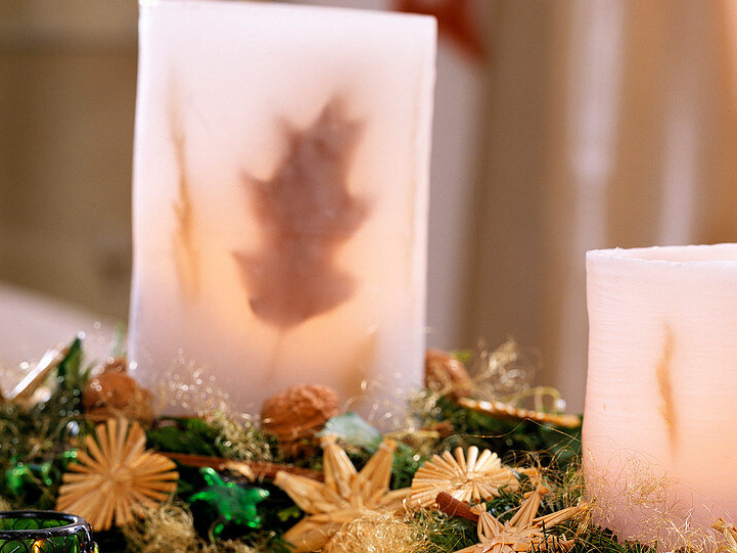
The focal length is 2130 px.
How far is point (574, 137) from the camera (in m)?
2.312
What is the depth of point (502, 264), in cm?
247.0
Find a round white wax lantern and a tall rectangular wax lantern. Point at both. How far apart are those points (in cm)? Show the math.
Round white wax lantern: at (730, 382), depth ~ 86.0 cm
Tall rectangular wax lantern: at (280, 196), depth ~ 104.4 cm
Offset in the image plane ~ 22.1 cm
Depth offset = 104.4 - 86.0 = 18.4 cm
Distance = sqrt(offset in the image plane**2 + depth offset**2) = sqrt(22.1**2 + 18.4**2) = 28.8 cm
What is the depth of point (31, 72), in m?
2.660
